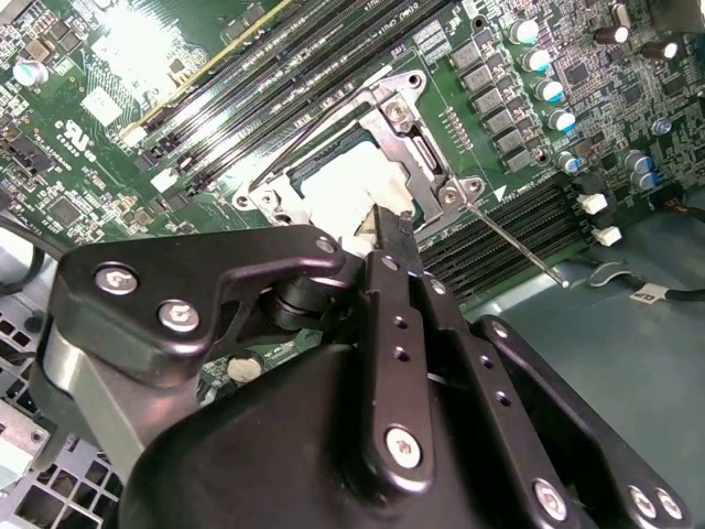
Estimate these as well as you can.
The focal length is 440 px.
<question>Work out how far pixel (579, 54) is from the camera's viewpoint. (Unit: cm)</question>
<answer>Approximately 18cm</answer>
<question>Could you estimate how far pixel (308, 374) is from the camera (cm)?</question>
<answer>Approximately 8cm</answer>
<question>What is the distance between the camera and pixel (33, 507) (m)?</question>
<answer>Approximately 0.21m</answer>
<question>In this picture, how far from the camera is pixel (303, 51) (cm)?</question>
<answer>Approximately 17cm</answer>
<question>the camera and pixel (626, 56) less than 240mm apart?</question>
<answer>Yes</answer>
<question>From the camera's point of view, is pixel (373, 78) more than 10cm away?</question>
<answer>Yes</answer>
